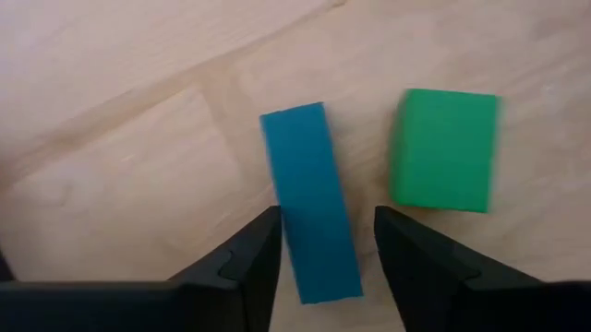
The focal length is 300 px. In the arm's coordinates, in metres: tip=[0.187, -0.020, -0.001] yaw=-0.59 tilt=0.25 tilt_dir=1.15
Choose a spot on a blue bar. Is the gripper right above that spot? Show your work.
Blue bar: at (309, 197)
Spot straight below the gripper: (325, 221)
Gap right in the image ≈ -0.006 m
Gap up in the image ≈ 0.009 m
Image right, in the arm's axes = (cos(yaw), sin(yaw)) = (cos(-0.59), sin(-0.59)) = (0.831, -0.556)
Image up, in the arm's axes = (-sin(yaw), cos(yaw)) = (0.556, 0.831)
Move = gap right × image right + gap up × image up = -0.006 × (0.831, -0.556) + 0.009 × (0.556, 0.831) = (0.000, 0.011) m
Goal = tip + move = (0.187, -0.020) + (0.000, 0.011) = (0.187, -0.009) m
Distance to move = √(0.000² + 0.011²) = 0.011 m
Lined up (within 0.02 m)? 0.011 < 0.02, so yes
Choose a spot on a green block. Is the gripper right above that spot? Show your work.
Green block: at (443, 148)
Spot straight below the gripper: (325, 221)
Gap right in the image ≈ 0.038 m
Gap up in the image ≈ 0.026 m
Image right, in the arm's axes = (cos(yaw), sin(yaw)) = (cos(-0.59), sin(-0.59)) = (0.831, -0.556)
Image up, in the arm's axes = (-sin(yaw), cos(yaw)) = (0.556, 0.831)
Move = gap right × image right + gap up × image up = 0.038 × (0.831, -0.556) + 0.026 × (0.556, 0.831) = (0.046, 0.000) m
Goal = tip + move = (0.187, -0.020) + (0.046, 0.000) = (0.233, -0.020) m
Distance to move = √(0.046² + 0.000²) = 0.046 m
Lined up (within 0.02 m)? 0.046 ≥ 0.02, so no
